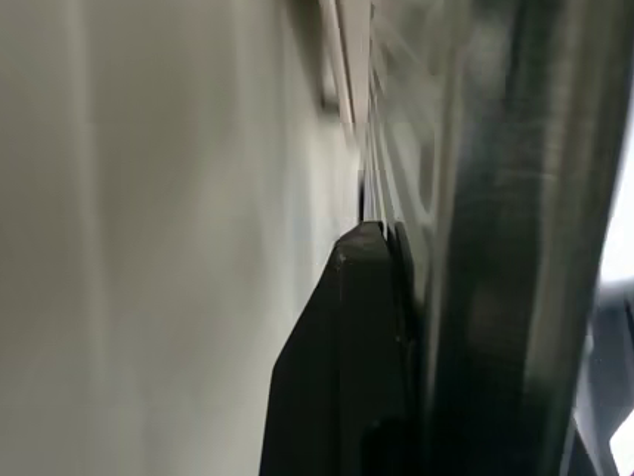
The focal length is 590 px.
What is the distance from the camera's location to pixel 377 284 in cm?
7.2

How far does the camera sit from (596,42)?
0.153 ft

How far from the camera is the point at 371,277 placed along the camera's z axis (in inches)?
2.86

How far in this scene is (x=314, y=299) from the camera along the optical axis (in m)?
0.073

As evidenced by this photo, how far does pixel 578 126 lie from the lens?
0.164 feet

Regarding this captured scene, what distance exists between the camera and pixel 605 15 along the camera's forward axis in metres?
0.046

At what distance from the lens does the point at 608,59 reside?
1.84 inches

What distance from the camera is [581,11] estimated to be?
0.047 metres
